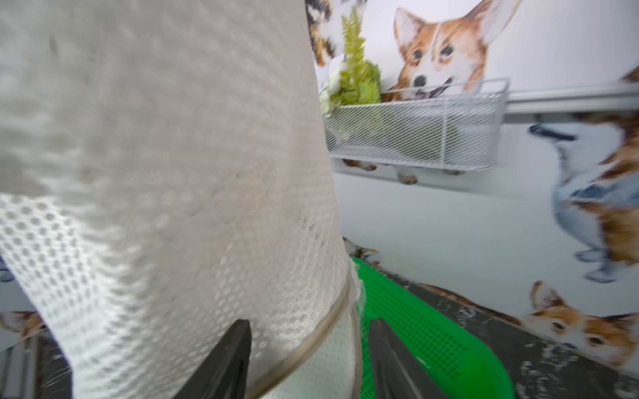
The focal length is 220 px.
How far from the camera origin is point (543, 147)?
0.391m

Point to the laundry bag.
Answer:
[173, 173]

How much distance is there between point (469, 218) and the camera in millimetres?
503

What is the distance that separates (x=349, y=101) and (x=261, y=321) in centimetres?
42.9

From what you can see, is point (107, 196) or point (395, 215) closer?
point (107, 196)

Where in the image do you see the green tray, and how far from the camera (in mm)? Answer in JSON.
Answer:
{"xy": [432, 338], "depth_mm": 406}

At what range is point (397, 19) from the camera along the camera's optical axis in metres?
0.468

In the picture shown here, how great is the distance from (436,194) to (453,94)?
20.3cm

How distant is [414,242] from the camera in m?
0.609

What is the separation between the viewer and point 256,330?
0.100m

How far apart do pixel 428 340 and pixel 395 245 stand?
27.0 cm

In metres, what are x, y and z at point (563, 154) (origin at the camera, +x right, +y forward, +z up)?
(0.430, 0.378, 0.076)

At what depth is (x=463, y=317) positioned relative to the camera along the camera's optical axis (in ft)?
1.655

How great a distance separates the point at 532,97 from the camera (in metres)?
0.361

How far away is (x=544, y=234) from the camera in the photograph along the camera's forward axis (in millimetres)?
426

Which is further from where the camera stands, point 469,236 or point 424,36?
point 469,236

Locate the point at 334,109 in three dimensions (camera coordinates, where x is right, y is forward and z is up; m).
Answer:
(0.051, 0.469, 0.181)

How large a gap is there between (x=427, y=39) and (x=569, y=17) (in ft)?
0.643

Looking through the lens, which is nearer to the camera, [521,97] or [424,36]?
[521,97]
